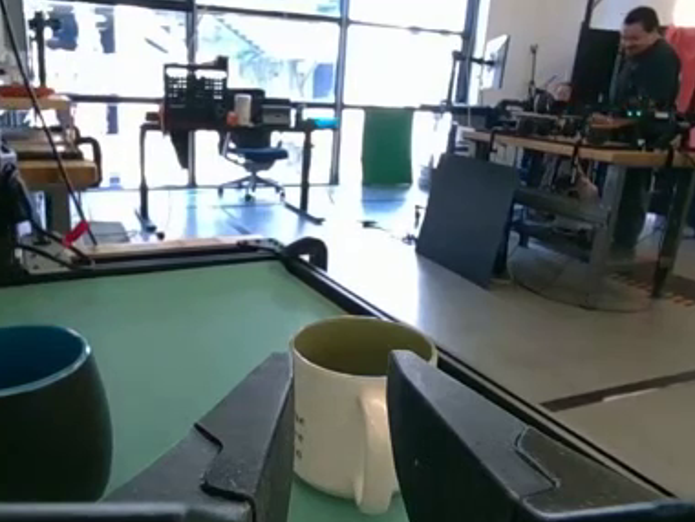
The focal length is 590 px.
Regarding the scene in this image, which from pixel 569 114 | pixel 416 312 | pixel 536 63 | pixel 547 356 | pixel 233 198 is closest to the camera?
pixel 547 356

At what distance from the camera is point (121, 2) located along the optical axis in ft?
12.806

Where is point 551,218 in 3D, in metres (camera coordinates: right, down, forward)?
(1.180, -0.240, 3.590)

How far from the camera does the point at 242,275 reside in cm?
76.2

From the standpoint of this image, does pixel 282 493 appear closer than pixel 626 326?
Yes

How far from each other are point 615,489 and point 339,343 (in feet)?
1.156

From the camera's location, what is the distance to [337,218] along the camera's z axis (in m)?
4.126

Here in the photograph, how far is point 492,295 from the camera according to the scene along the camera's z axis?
3.105 m

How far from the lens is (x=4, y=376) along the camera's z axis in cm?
29.9

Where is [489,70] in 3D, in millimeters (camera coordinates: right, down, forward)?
(1092, -1478, 4806)

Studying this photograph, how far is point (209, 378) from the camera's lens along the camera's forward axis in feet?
1.608

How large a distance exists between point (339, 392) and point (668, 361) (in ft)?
8.211

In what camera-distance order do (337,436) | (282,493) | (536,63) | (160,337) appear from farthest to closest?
(536,63)
(160,337)
(337,436)
(282,493)

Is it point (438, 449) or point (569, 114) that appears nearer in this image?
point (438, 449)

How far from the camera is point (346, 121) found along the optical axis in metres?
4.810

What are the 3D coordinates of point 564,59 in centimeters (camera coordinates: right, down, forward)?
(157.5, -146.8, 455.2)

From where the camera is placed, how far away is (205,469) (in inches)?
2.46

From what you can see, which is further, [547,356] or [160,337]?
[547,356]

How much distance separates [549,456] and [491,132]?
3557 mm

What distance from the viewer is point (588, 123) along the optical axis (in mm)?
3200

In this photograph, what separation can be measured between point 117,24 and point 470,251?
2.749 m

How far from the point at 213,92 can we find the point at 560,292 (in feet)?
7.284

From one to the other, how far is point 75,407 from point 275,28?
4566mm
